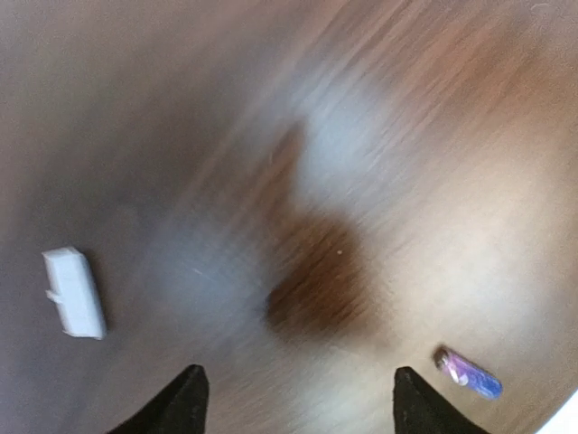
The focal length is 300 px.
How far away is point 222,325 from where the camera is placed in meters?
0.133

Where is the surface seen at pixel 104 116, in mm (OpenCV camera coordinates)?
(-100, -57, 130)

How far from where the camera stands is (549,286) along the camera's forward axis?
0.377ft

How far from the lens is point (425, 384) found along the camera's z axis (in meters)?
0.076

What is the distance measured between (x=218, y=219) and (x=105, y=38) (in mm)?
127

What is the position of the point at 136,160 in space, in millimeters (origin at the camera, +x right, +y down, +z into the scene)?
(-77, -32, 130)

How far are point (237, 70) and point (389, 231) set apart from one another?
96 mm

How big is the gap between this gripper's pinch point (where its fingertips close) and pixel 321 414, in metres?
0.059

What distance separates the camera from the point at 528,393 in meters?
0.121

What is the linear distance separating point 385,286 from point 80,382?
0.201m

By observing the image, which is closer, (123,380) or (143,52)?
(143,52)

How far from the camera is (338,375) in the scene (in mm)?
130

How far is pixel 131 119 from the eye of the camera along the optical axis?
0.129 metres

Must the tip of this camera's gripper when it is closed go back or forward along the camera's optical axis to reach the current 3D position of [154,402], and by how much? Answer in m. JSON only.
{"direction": "back", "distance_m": 0.027}

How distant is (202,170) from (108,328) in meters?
0.105

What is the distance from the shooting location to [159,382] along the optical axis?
0.142 m

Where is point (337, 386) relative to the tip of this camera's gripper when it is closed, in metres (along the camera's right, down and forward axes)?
(0.018, 0.023, 0.038)

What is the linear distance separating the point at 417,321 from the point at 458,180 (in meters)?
0.064

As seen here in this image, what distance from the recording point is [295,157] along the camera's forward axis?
123 mm

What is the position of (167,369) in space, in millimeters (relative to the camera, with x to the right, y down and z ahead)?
(-69, 76, 140)

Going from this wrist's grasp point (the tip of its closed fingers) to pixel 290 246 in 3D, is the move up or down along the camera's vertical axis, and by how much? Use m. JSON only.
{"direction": "up", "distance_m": 0.045}

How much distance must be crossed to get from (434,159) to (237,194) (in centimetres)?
8.5

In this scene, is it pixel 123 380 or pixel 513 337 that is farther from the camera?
pixel 123 380

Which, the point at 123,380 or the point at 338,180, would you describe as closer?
the point at 338,180

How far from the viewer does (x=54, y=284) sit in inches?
5.66
